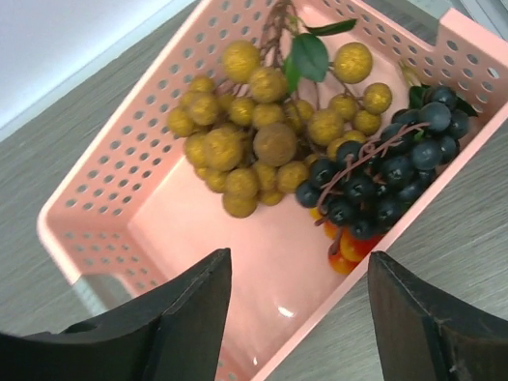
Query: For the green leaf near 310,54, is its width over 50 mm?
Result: no
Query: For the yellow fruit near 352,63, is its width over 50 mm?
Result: no
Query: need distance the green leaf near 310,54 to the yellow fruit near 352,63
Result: They're about 35 mm apart.
